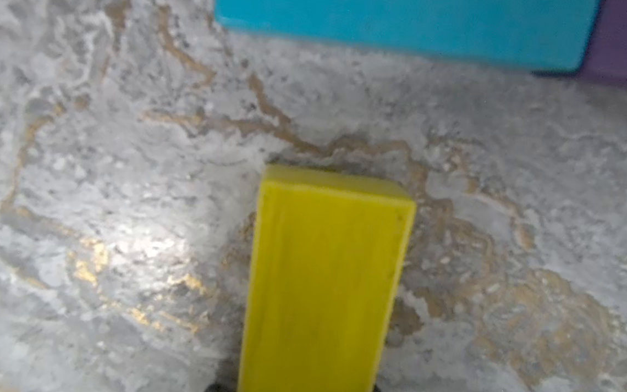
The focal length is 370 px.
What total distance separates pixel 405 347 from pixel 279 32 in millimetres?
76

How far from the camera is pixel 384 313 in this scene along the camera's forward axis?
0.075 m

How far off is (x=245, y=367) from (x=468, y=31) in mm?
73

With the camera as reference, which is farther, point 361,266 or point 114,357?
point 114,357

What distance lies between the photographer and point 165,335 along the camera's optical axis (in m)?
0.092

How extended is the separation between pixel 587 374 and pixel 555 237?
0.040m

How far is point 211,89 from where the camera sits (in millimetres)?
76

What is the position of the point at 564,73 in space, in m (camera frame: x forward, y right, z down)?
(0.068, 0.044, -0.020)

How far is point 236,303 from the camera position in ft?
0.295

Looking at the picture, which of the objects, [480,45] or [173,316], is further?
[173,316]

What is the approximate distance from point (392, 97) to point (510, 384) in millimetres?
78

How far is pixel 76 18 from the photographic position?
7.1 cm

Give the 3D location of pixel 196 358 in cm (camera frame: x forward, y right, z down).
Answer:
(9.4, -3.0, 3.9)

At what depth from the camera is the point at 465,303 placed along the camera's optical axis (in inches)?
3.67

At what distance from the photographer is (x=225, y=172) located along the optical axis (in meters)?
0.081

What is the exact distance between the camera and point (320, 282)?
7.2 centimetres

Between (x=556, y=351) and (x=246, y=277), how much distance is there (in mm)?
82

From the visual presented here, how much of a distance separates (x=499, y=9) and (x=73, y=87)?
81 mm

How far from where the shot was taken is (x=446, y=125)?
81 mm

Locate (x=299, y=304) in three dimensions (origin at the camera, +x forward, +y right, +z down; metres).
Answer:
(0.073, -0.003, 0.020)

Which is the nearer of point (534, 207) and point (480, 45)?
point (480, 45)
